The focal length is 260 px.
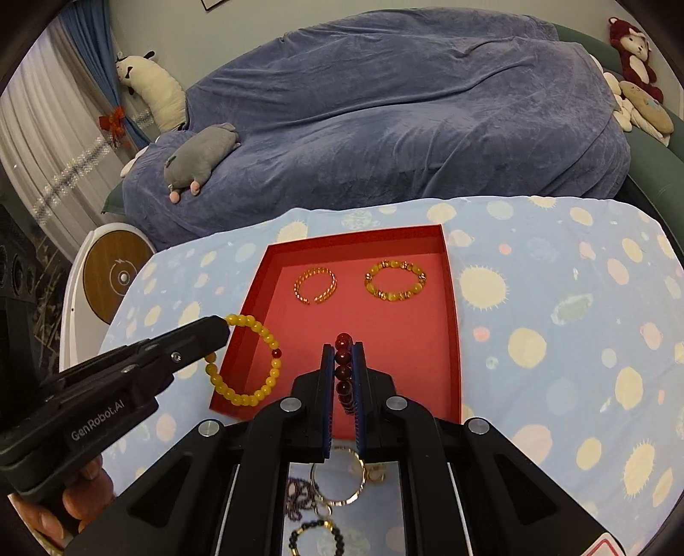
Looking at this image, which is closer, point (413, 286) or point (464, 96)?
point (413, 286)

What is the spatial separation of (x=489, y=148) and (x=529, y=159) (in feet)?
0.493

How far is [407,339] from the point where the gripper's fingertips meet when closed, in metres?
0.168

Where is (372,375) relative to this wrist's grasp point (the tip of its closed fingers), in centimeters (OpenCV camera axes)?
(1.0, -0.2, -3.0)

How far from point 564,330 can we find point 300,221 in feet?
1.465

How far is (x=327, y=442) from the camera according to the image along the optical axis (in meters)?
0.068

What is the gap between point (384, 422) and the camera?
0.075 m

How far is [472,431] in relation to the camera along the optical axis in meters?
0.064

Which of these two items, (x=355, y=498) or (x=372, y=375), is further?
(x=355, y=498)

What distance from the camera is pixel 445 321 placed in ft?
0.919

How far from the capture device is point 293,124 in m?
1.063

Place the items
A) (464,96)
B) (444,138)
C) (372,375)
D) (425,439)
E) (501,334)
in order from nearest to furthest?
(425,439) → (372,375) → (501,334) → (444,138) → (464,96)

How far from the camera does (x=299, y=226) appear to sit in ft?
1.522

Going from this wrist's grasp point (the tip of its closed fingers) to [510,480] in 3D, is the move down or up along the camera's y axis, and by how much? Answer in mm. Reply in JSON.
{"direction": "down", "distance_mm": 17}

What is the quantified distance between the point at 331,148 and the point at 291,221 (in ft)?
1.520

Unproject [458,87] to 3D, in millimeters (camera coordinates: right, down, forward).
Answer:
(483, -841, 794)

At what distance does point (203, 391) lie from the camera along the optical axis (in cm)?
31.0

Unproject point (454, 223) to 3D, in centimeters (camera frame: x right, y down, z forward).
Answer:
(16.5, -9.5, 36.2)

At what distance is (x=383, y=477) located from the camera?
20.0 cm

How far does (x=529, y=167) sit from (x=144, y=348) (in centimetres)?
98.2

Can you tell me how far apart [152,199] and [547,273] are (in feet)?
4.613

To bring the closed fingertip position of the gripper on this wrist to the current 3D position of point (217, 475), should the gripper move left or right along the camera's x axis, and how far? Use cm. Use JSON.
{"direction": "left", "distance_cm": 3.6}

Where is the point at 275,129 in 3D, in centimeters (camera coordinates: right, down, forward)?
(-33.6, -77.7, 110.4)

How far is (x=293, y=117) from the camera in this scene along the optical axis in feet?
3.456

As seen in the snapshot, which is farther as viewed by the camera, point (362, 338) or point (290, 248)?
point (290, 248)

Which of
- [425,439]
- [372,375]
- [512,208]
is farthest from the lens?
[512,208]

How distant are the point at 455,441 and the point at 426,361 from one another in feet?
0.660
